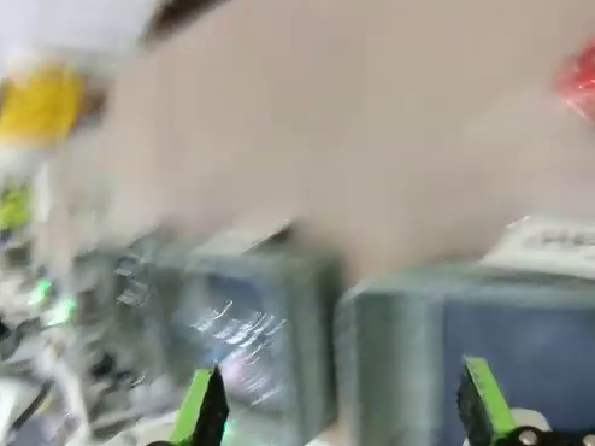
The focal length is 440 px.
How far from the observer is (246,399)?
578 mm

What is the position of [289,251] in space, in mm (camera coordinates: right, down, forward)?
(-9, 32, 490)

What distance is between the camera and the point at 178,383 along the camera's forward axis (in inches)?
24.79

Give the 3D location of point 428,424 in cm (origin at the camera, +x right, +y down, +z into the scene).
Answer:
(12.8, 19.8, 38.5)

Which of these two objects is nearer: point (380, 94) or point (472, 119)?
point (472, 119)

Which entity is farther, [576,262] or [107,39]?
[107,39]

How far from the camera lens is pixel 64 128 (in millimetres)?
1993

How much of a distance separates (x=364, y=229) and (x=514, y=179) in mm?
167

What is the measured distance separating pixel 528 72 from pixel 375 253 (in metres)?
0.23

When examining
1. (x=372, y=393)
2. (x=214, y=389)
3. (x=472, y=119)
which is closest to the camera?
(x=214, y=389)

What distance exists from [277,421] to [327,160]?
0.32 m

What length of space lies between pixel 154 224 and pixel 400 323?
0.57 meters

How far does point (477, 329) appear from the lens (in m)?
0.35

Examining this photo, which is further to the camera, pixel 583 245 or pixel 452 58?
pixel 452 58

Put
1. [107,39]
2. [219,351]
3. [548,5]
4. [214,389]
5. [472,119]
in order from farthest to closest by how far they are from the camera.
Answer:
[107,39]
[219,351]
[472,119]
[548,5]
[214,389]

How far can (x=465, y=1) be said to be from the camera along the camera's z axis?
1.088ft

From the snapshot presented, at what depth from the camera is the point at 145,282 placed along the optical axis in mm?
600

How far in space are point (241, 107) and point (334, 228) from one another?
0.23 metres

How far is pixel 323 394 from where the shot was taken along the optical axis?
0.45 meters

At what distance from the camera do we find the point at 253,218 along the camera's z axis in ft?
1.89

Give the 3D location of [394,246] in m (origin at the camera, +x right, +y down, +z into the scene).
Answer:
(0.093, 0.022, 0.414)

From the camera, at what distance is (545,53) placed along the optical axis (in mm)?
288

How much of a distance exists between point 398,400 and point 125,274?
2.235 ft
